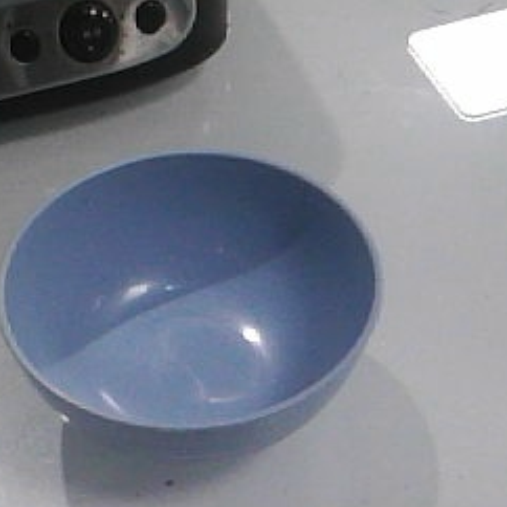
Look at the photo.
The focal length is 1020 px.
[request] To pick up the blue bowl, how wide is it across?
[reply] Roughly 13.1 cm
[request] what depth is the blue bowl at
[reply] Roughly 42.4 cm
